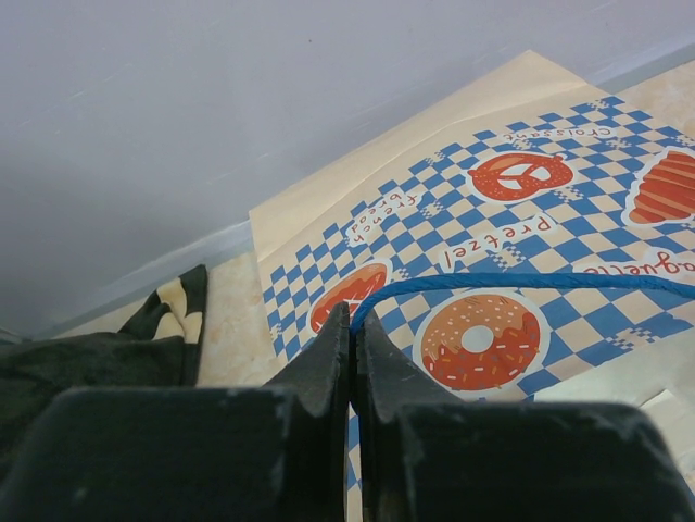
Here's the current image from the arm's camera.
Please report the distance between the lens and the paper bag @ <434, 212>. I'd estimate 24.9 cm.
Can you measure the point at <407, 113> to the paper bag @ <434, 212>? I get 25.0 cm.
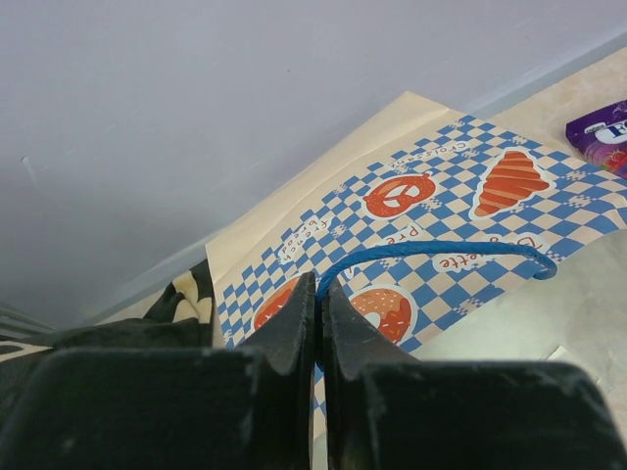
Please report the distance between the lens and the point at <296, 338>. I'd estimate 8.6 cm.
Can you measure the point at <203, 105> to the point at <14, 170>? I get 21.5 cm.
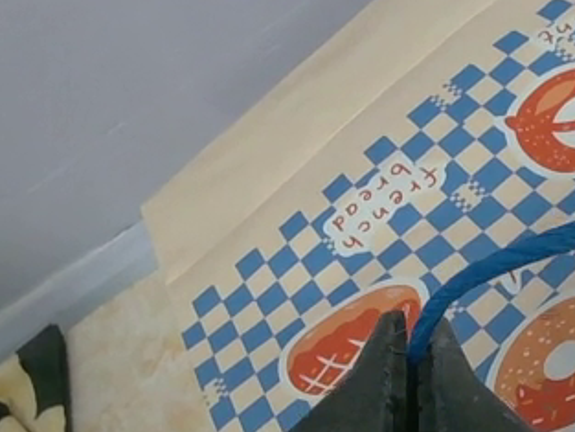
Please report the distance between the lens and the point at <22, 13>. I'd estimate 41.8 cm.
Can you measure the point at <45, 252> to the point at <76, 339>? I get 6.7 cm.
